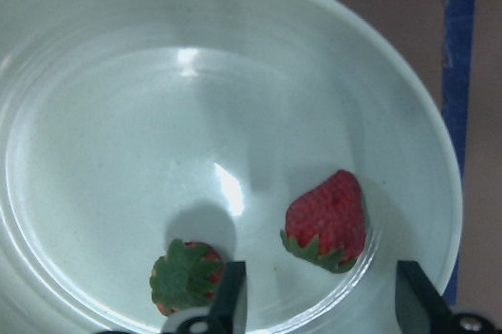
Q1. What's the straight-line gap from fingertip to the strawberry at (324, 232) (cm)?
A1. 2.4cm.

